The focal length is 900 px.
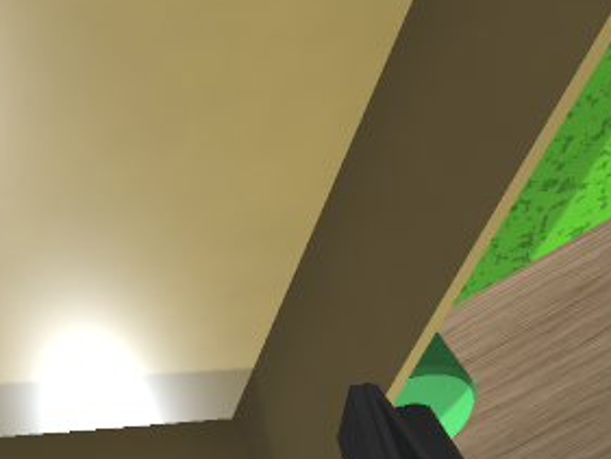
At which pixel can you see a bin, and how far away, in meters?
(172, 140), 0.321 meters

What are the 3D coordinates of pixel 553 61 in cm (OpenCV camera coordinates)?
(6.5, -4.5, 27.5)

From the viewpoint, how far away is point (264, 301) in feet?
1.30

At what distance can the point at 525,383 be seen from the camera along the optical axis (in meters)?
2.48

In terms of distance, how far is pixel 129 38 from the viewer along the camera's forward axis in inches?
11.33

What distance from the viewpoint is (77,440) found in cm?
39.9

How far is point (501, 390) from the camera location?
8.076 feet

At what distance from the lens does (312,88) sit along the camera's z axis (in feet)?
1.09

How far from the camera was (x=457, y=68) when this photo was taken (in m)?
0.31

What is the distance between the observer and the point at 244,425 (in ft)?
1.42

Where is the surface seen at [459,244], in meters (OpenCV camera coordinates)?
(0.047, 0.006, 0.306)
